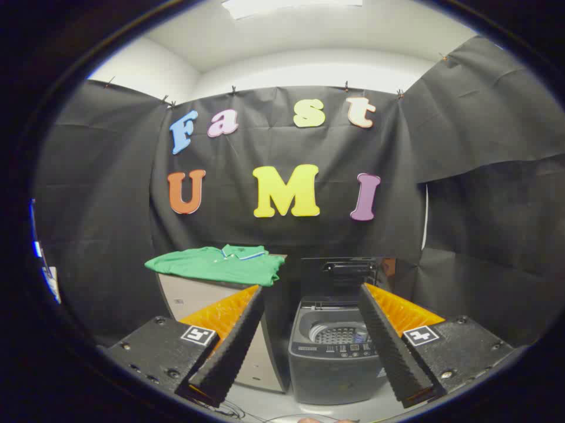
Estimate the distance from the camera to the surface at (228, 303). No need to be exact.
11 cm
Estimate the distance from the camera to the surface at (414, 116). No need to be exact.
77 cm
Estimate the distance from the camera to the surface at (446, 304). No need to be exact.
51 cm
